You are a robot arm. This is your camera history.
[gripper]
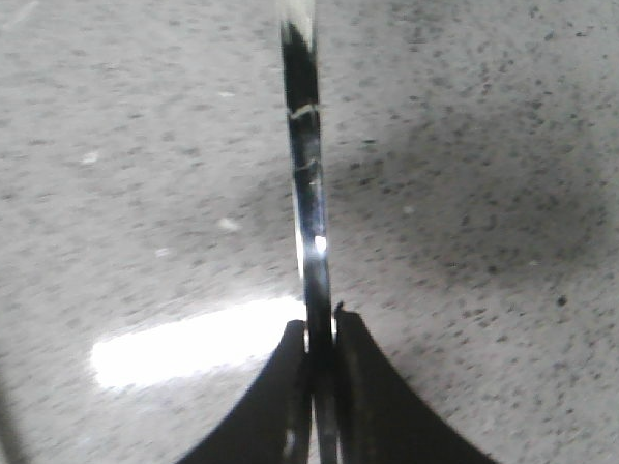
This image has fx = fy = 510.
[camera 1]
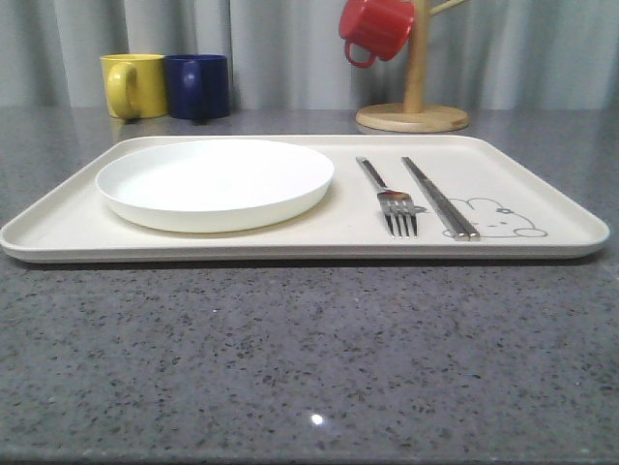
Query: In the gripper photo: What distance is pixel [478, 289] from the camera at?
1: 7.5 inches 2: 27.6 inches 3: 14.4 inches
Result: 1
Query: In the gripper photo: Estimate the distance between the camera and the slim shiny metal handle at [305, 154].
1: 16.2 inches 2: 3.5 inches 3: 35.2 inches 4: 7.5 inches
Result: 2
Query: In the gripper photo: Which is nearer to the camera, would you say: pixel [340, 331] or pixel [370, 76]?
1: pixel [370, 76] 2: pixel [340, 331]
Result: 2
